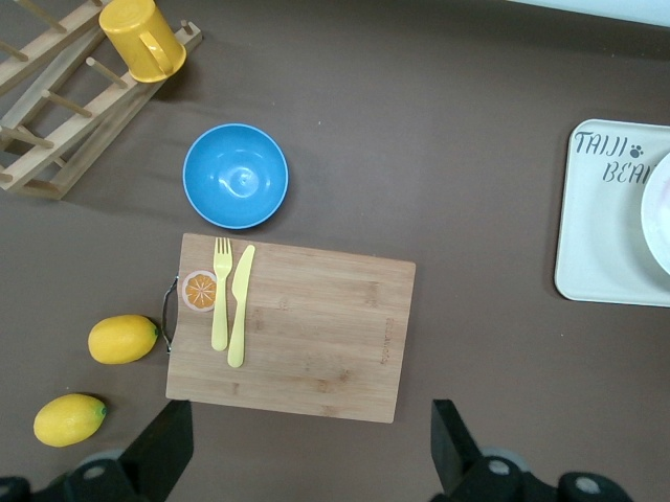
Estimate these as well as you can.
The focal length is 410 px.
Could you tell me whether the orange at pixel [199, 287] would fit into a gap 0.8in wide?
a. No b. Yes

a

